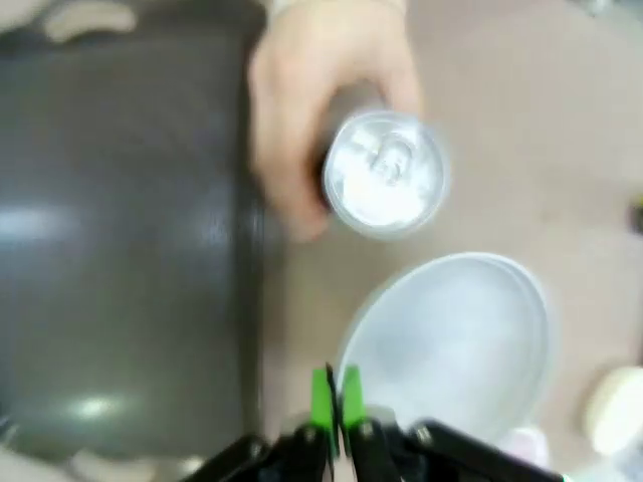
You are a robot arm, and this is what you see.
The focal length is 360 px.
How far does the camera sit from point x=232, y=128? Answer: About 23.8 centimetres.
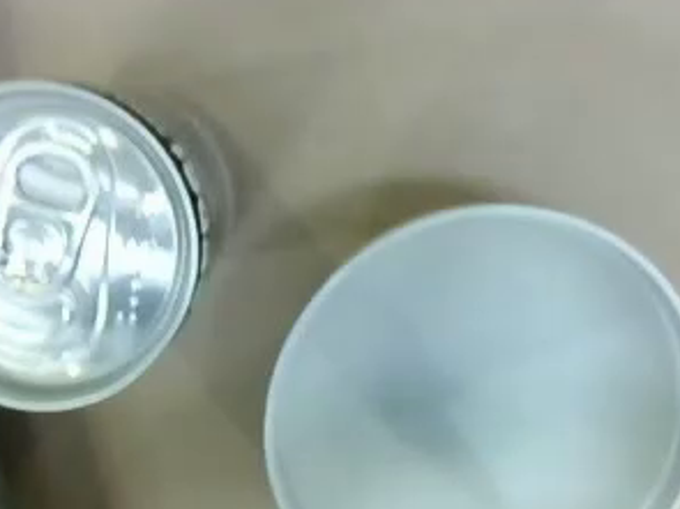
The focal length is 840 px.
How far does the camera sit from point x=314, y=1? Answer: About 22.6 centimetres.
